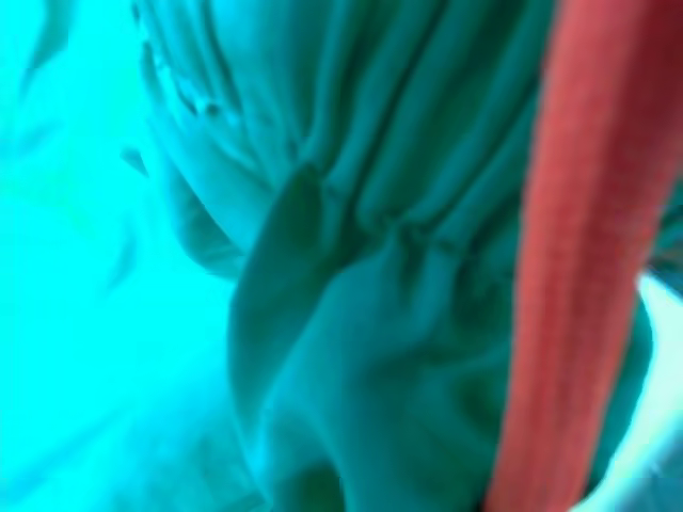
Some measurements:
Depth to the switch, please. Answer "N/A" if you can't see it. N/A
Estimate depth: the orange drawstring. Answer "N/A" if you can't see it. 0.121 meters
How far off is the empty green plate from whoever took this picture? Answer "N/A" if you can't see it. N/A
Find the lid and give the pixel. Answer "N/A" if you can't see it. N/A
